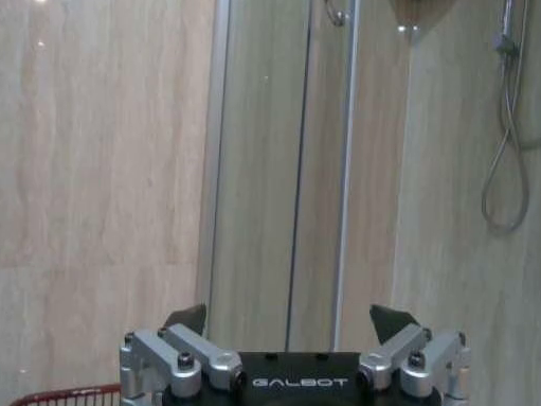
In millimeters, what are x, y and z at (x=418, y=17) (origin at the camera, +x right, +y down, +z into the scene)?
(618, -579, 1426)

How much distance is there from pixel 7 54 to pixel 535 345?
59.64 inches

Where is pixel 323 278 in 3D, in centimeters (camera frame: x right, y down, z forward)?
(9.8, 10.3, 63.5)

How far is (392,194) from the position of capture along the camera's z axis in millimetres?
1440

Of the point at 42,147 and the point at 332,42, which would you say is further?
the point at 42,147

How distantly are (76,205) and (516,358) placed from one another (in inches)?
51.84

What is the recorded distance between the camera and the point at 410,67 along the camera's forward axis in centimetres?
145.0

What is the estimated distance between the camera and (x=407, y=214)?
4.675 feet

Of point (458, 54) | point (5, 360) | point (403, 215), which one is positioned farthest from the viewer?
point (403, 215)

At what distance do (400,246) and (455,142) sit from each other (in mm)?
375

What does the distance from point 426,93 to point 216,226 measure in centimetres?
95.8

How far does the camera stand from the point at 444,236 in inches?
50.89

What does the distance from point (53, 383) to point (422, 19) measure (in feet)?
5.150

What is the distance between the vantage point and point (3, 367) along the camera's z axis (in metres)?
0.768

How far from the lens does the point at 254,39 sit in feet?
3.141

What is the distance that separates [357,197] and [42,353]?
1.035 m

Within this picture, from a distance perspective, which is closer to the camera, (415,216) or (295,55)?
(295,55)

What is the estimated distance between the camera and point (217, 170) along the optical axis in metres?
0.978

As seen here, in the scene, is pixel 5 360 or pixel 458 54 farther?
pixel 458 54

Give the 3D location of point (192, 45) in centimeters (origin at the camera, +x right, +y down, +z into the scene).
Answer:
(-21.5, -32.7, 94.9)

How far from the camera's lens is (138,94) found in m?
0.883

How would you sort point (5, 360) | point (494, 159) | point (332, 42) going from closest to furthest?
point (332, 42) → point (5, 360) → point (494, 159)

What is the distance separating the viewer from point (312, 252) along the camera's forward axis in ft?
2.137
